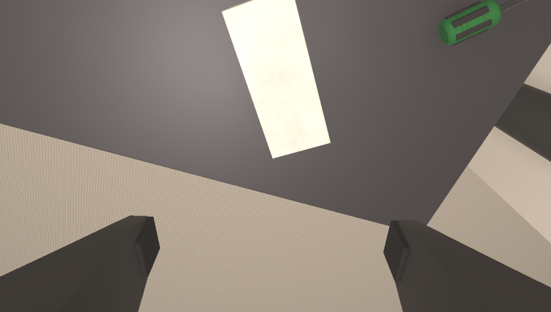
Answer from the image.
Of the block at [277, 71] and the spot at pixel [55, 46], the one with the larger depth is the spot at pixel [55, 46].
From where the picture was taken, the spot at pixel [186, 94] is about 333 millimeters away.
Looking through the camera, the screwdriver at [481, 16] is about 281 millimeters away.
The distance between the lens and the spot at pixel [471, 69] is 324 millimeters.
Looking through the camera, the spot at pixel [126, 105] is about 338 millimeters away.
